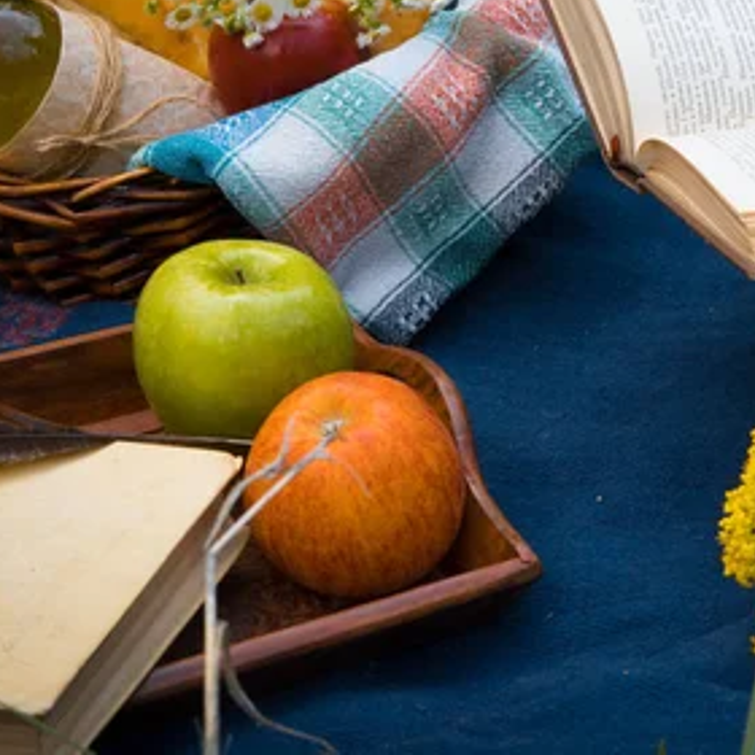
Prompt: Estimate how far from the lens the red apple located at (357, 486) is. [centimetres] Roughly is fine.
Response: 96 cm

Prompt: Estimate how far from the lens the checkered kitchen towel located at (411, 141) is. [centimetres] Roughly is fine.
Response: 120 cm

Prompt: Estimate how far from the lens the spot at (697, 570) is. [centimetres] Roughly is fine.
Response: 104 cm

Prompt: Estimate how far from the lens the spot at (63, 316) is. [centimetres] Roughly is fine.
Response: 119 cm

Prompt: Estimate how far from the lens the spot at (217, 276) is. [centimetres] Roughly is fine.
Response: 105 cm

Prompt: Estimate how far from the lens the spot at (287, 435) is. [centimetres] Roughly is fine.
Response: 97 cm

